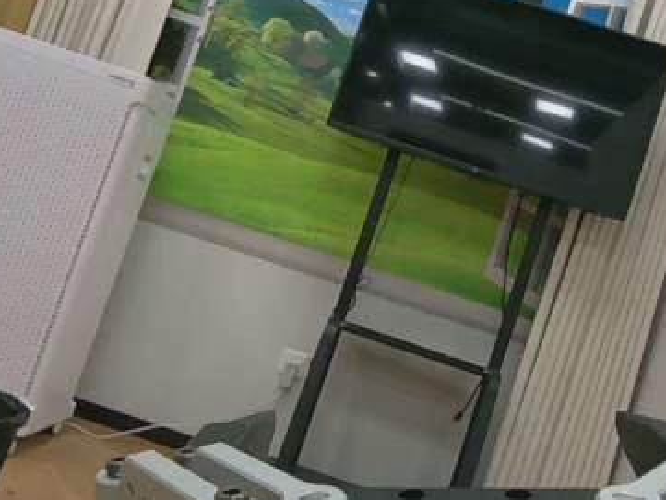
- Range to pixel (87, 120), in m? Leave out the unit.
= 1.95
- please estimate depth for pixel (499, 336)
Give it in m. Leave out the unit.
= 2.21
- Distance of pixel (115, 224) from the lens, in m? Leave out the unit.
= 2.06
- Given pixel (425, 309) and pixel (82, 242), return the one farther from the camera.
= pixel (425, 309)
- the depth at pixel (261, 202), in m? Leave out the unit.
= 2.43
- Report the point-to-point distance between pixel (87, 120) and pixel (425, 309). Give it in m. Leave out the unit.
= 1.15
